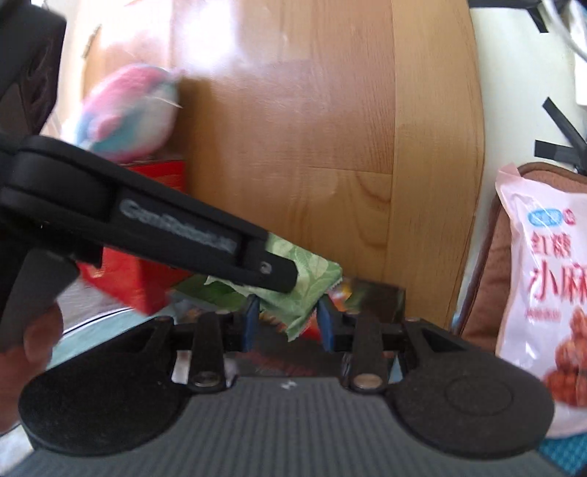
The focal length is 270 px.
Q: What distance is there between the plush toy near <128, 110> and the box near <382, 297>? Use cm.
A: In the real scene, the plush toy near <128, 110> and the box near <382, 297> are separated by 33.1 cm, point to point.
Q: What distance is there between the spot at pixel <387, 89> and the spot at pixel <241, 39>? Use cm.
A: The 3D distance between the spot at pixel <387, 89> and the spot at pixel <241, 39> comes to 19.4 cm.
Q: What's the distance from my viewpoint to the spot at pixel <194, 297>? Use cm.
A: The spot at pixel <194, 297> lies at roughly 22.0 cm from the camera.
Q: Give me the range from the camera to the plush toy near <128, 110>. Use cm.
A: Along the camera's viewing axis, the plush toy near <128, 110> is 24.6 cm out.
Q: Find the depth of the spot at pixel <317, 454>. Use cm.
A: In camera coordinates, the spot at pixel <317, 454> has a depth of 3.5 cm.
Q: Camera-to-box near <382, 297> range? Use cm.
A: Along the camera's viewing axis, the box near <382, 297> is 23.8 cm out.
